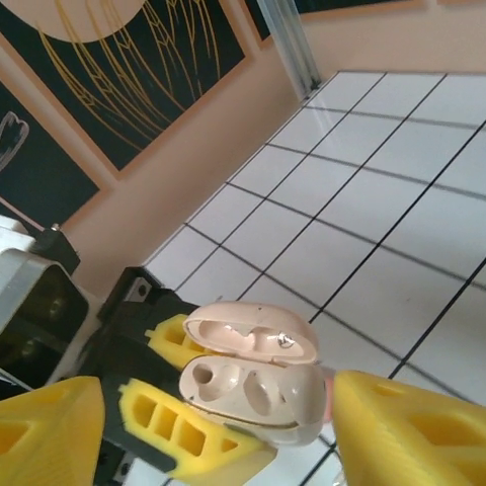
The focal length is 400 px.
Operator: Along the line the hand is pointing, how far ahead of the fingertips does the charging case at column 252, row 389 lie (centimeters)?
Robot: 3.7
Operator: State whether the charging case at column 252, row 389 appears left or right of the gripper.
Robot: right
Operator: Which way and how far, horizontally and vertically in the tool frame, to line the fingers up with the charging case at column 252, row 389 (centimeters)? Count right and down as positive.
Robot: [1.4, 3.7]
